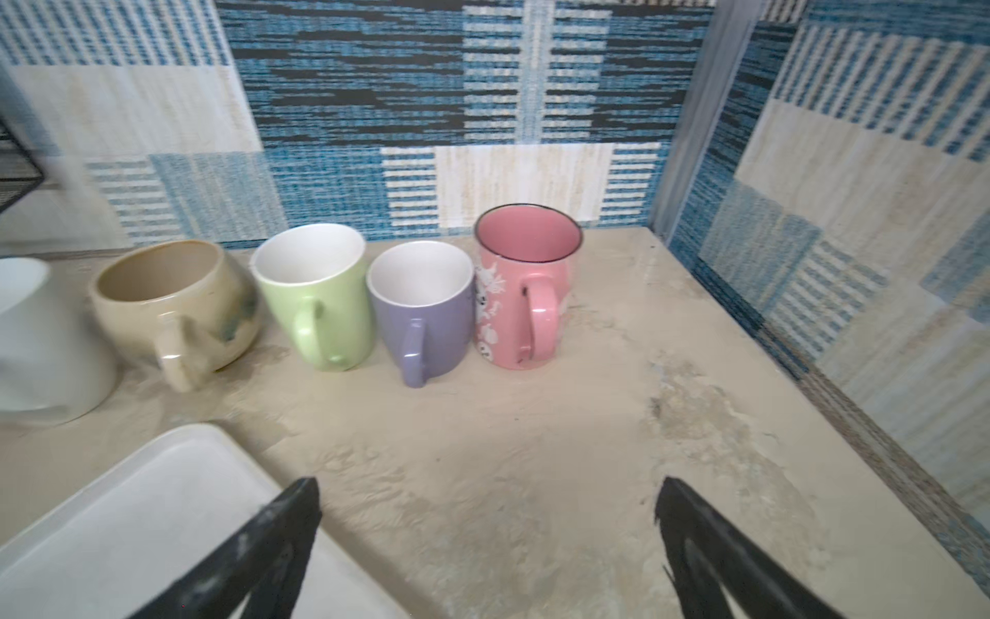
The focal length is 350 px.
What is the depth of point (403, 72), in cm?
40.8
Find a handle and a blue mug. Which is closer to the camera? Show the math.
Handle: pixel (538, 287), depth ≈ 23.8 cm
Blue mug: pixel (421, 278), depth ≈ 33.1 cm
Depths: 23.8 < 33.1
Answer: handle
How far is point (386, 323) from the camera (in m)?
0.27
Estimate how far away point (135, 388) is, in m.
0.30
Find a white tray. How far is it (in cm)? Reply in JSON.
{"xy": [108, 549], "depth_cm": 21.1}
